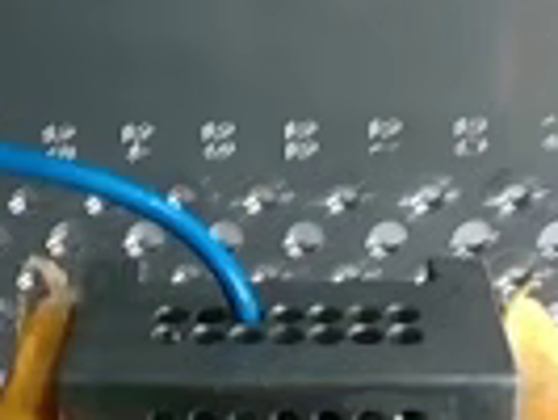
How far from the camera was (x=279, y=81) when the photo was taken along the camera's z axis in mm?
296

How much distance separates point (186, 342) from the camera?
12.1cm

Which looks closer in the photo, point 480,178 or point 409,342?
point 409,342

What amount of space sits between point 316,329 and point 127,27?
0.187m

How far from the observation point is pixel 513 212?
29.5 cm

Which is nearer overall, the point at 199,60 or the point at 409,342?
the point at 409,342

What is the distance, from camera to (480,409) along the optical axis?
11.6 cm

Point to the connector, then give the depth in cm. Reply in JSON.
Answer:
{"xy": [287, 359], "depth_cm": 11.8}

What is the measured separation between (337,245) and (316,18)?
55mm

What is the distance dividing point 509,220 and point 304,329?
181 millimetres

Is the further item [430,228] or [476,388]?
[430,228]

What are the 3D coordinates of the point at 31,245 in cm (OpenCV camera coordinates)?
(-6.2, 0.9, 31.6)

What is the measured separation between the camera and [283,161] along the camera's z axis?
11.84 inches

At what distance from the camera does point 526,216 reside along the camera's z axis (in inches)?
11.62

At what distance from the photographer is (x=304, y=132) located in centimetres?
29.8

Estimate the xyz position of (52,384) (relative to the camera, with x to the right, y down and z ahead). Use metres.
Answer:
(-0.022, 0.017, 0.123)

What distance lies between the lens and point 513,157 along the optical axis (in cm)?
29.2
